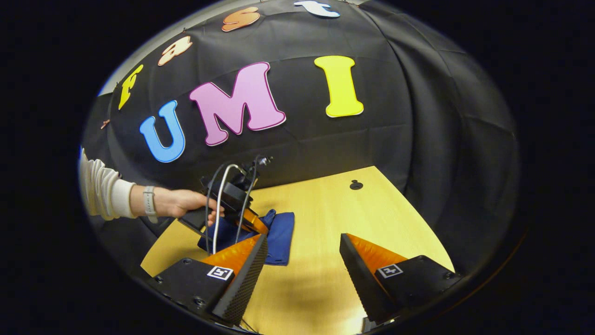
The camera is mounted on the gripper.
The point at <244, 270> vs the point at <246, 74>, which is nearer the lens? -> point at <244, 270>
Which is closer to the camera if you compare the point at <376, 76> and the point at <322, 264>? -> point at <322, 264>
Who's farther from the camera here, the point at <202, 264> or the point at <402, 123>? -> point at <402, 123>
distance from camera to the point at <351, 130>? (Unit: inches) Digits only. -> 22.3
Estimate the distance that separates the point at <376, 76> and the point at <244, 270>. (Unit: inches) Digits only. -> 29.5
